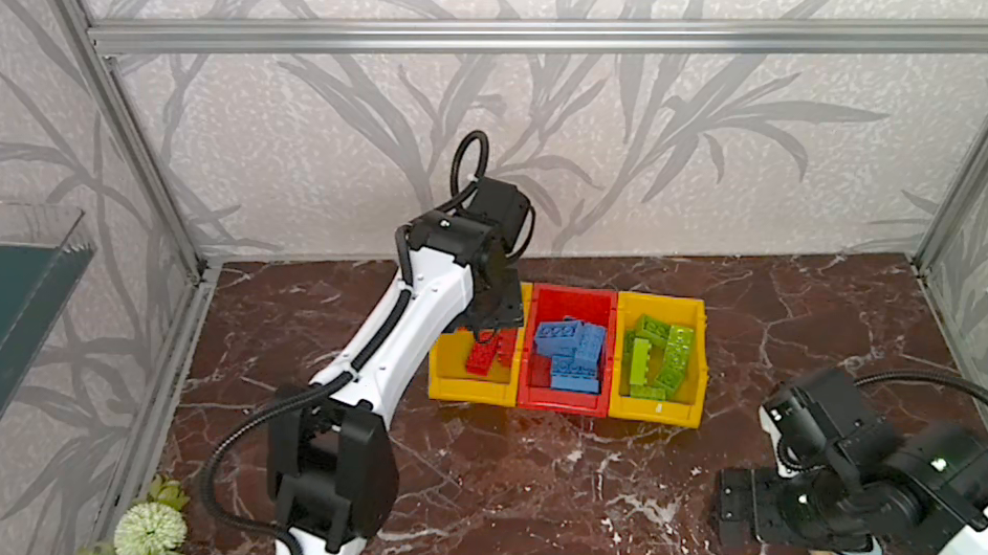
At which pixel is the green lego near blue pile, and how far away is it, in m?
(678, 348), 1.090 m
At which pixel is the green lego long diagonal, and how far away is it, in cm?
(639, 361), 104.8 cm
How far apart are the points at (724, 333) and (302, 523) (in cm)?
70.5
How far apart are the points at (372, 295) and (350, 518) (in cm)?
62.5
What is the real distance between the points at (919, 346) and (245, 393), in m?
0.97
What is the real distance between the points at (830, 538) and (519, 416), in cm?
49.4
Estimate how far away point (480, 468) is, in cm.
100.0
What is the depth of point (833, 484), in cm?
59.1
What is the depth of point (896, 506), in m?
0.50
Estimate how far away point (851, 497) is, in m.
0.54
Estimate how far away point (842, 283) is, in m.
1.21
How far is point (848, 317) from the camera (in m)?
1.16
